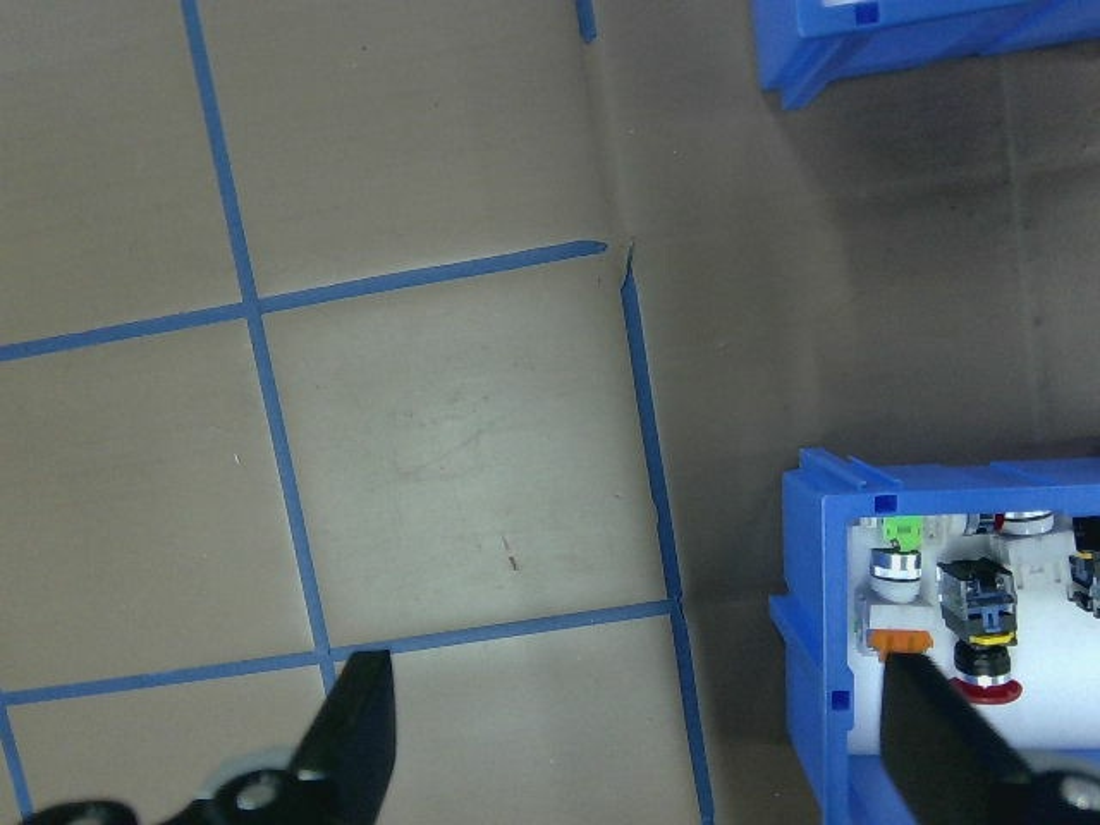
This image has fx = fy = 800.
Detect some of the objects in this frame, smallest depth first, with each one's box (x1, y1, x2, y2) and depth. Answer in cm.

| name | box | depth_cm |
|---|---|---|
| blue plastic bin | [772, 449, 1100, 825] | 37.2 |
| green plastic part | [883, 516, 923, 552] | 44.8 |

